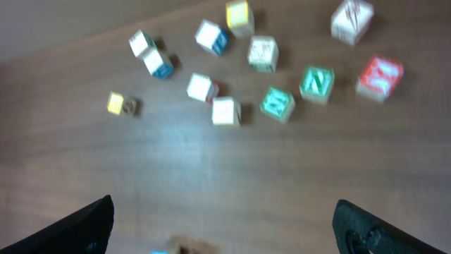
> If a flashlight at the white cube at pixel [263, 49] were aimed straight at the bird cube at pixel [353, 15], which way across the photo would its beam point, left or right?
right
> Seen through the front of a slide of this image, which side holds the bird cube at pixel [353, 15], right or left?
right
> With y growing downward, would a filter keeping objects whose y is smaller than the y of the green cube at pixel [277, 104] keep the bird cube at pixel [353, 15]?
yes
